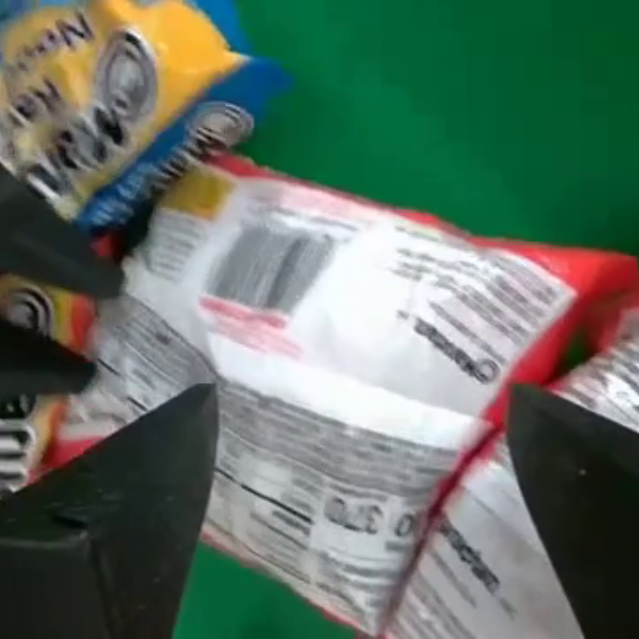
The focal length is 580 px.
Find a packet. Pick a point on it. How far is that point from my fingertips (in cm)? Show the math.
Where the fingertips would meet: at (380, 416), depth ≈ 10.9 cm
Packet: at (362, 320), depth ≈ 12.8 cm
Forward = object depth - fingertip depth = 12.8 - 10.9 = 1.9 cm
Right of the fingertips ≈ -0.2 cm
Down from the fingertips ≈ -1.8 cm
Straight-line distance = √(forward² + right² + down²) = √(1.9² + (-0.2)² + (-1.8)²) = 2.6 cm
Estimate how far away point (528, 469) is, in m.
0.10
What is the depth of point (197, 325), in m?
0.14
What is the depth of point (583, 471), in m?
0.08
